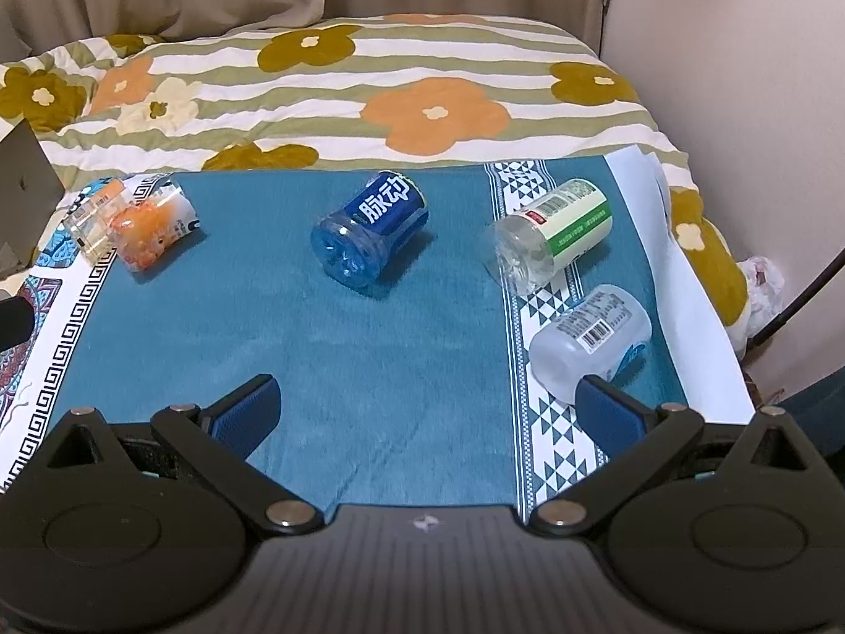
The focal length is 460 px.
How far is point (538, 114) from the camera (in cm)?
87.3
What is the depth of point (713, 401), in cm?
25.8
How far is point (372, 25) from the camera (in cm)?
112.2
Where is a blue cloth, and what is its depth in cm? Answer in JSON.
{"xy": [394, 387], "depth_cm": 32.9}
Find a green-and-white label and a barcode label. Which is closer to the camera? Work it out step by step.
Green-and-white label: at (573, 217), depth ≈ 35.7 cm
Barcode label: at (601, 331), depth ≈ 28.8 cm
Depths: 28.8 < 35.7
Answer: barcode label
